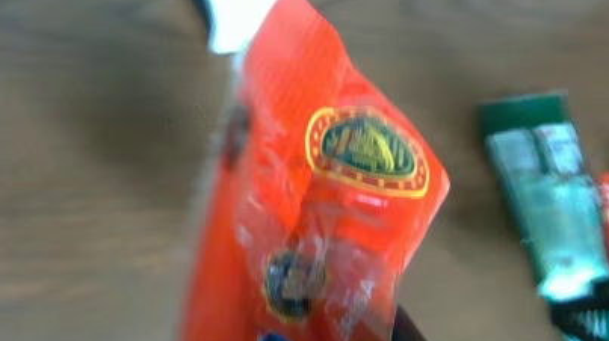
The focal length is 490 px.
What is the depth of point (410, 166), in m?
0.09
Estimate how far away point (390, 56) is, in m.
0.57
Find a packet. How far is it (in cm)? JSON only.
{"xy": [330, 189], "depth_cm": 8.6}
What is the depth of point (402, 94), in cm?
55.7
